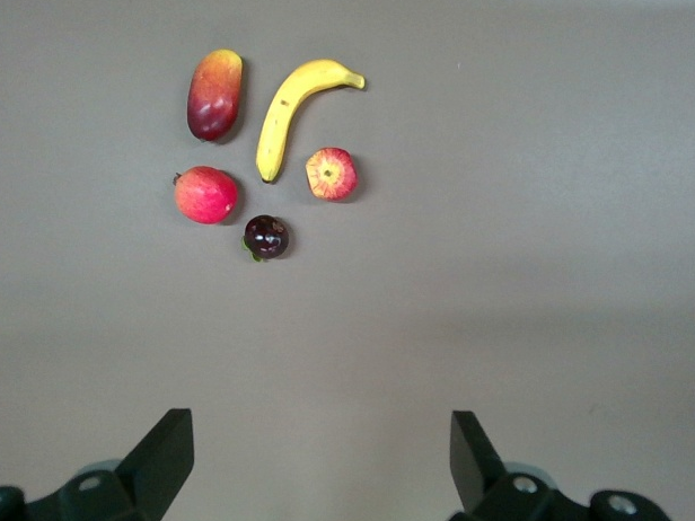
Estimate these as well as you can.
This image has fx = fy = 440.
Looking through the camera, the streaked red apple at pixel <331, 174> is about 557 mm away.
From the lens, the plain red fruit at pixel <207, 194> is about 568 mm away.
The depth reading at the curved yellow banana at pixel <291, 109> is 580 mm.
